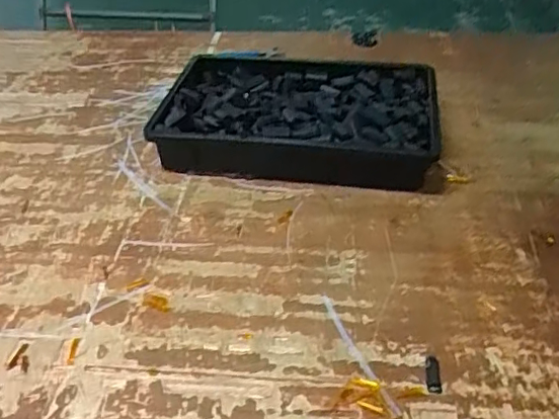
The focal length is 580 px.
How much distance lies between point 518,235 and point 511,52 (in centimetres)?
50.2

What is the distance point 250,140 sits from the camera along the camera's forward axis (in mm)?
708

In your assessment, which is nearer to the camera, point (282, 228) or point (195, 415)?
point (195, 415)

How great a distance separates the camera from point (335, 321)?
575mm

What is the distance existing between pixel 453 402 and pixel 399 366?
0.179ft

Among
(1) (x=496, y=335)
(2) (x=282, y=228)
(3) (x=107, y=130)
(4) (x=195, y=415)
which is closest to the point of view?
(4) (x=195, y=415)

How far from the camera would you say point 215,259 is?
642 millimetres

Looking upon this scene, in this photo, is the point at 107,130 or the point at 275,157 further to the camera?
the point at 107,130

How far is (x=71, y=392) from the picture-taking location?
1.695 ft

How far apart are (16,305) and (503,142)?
64.9 centimetres

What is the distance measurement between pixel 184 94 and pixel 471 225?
41.7cm

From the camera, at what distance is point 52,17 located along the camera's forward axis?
173.8 cm

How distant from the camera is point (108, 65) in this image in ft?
3.320

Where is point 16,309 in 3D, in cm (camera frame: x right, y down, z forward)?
(-26.7, 10.1, 59.2)

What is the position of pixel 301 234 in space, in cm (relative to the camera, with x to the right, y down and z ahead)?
(2.5, 2.9, 67.3)

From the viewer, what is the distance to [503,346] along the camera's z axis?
54.3cm

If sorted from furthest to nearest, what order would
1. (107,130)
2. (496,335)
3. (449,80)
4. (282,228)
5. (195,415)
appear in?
1. (449,80)
2. (107,130)
3. (282,228)
4. (496,335)
5. (195,415)

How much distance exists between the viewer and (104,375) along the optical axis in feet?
1.742

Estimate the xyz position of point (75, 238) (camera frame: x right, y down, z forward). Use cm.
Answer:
(-23.5, 3.3, 66.9)

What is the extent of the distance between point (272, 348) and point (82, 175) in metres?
0.374

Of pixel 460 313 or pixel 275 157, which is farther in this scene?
pixel 275 157

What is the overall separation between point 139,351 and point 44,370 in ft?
0.281

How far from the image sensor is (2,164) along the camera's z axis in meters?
0.789
